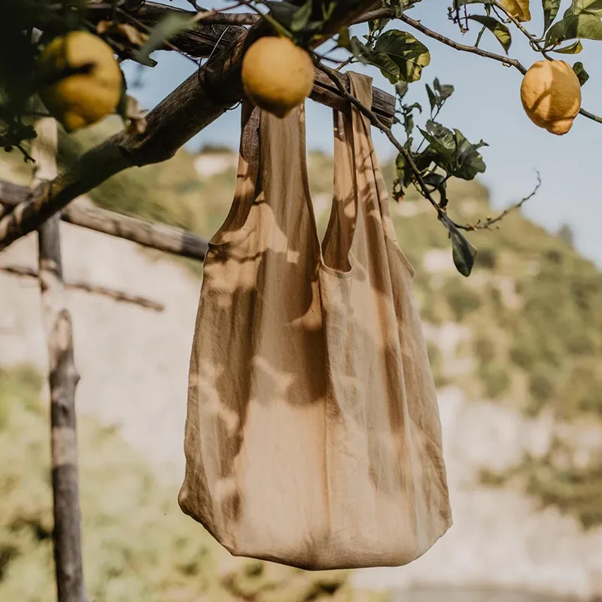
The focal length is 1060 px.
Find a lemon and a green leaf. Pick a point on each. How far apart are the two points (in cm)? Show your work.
Lemon: at (82, 85), depth ~ 95.0 cm
Green leaf: at (394, 56), depth ~ 127.4 cm
Gap across the image ~ 32.4 cm
Depth gap = 127.4 - 95.0 = 32.4 cm
Straight-line distance = sqrt(gap across the image**2 + depth gap**2) = sqrt(32.4**2 + 32.4**2) = 45.8 cm
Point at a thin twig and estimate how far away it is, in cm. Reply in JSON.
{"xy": [410, 159], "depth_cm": 150.1}
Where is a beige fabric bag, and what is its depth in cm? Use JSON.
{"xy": [311, 367], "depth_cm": 146.9}
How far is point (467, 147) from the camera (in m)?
1.487
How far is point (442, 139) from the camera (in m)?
1.487
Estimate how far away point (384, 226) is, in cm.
153.3
